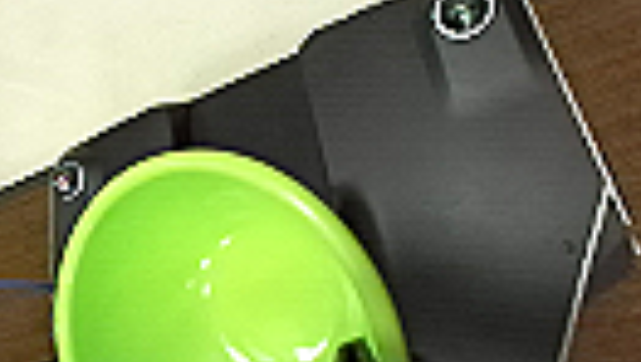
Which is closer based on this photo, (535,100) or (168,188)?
(168,188)

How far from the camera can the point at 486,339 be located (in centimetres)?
37.4

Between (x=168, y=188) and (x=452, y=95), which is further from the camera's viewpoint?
(x=452, y=95)

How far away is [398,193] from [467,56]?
14.7 cm

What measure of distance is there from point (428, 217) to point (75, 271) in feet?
1.06

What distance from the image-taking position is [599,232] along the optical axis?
359mm

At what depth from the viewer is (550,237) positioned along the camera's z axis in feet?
1.21

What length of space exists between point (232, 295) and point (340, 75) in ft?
1.09

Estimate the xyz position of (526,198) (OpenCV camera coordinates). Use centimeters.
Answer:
(17.5, 1.4, 38.4)

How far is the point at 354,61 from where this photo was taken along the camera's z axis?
465mm

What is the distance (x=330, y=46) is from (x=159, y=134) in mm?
252

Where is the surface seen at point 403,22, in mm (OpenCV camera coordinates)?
(85, -163, 450)

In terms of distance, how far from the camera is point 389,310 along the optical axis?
145 millimetres

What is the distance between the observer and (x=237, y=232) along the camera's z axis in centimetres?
17.3

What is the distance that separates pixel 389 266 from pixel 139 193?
1.002 ft

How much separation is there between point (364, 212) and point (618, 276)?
9.70 inches

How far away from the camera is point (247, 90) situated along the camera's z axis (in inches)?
22.55

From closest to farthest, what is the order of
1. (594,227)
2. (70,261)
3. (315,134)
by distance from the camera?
(70,261), (594,227), (315,134)

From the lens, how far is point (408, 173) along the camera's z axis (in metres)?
0.43

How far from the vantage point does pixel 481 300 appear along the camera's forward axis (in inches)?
14.99

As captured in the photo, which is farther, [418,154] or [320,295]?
[418,154]

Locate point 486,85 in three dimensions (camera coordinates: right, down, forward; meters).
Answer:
(0.155, -0.089, 0.414)

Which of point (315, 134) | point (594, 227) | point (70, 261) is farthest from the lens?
point (315, 134)
